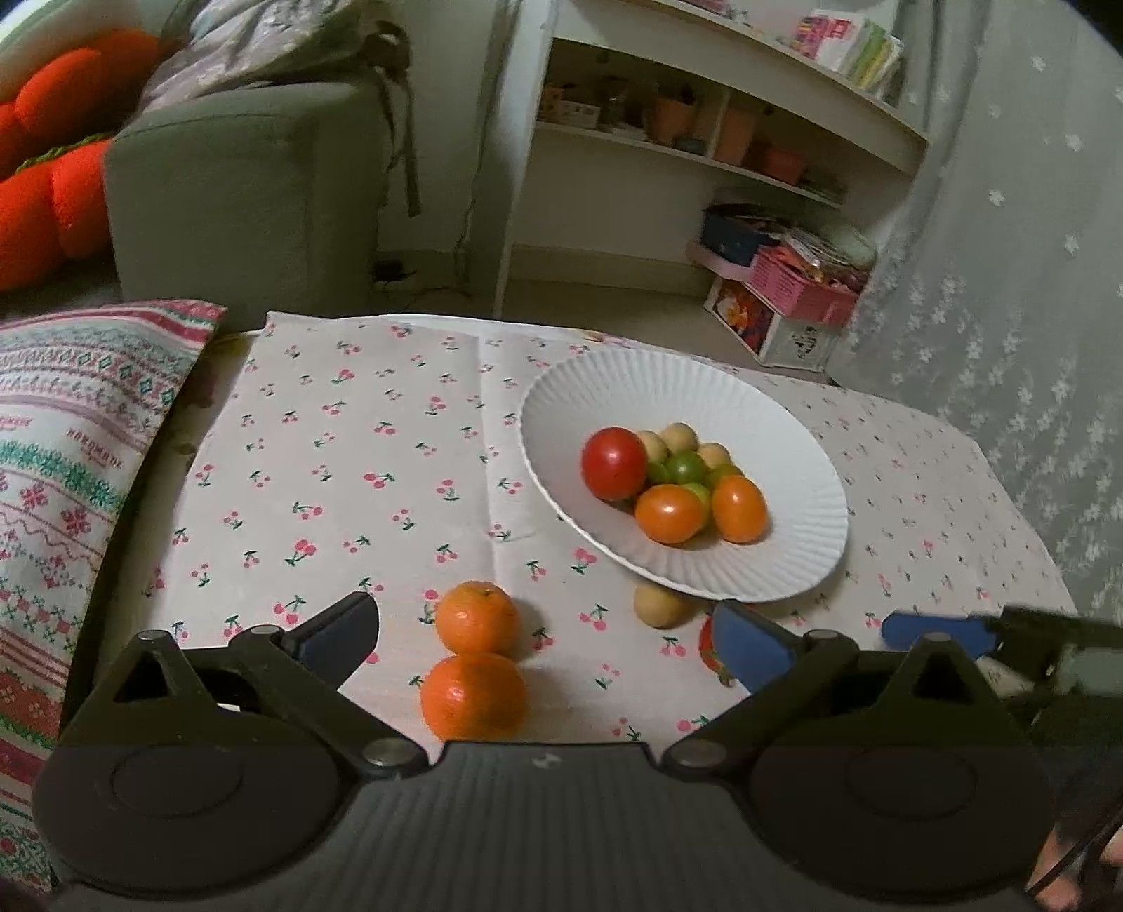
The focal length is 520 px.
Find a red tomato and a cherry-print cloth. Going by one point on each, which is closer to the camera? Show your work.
Red tomato: pixel (613, 464), depth ~ 26.5 cm
Cherry-print cloth: pixel (351, 457), depth ~ 30.5 cm
Comparison: 26.5 < 30.5
Answer: red tomato
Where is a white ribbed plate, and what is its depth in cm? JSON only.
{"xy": [794, 576], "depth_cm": 25.0}
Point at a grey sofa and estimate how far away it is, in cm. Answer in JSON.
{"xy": [246, 183], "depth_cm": 29.3}
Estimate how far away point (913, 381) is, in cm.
91.7
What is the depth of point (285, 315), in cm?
37.6
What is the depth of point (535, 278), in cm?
133.6
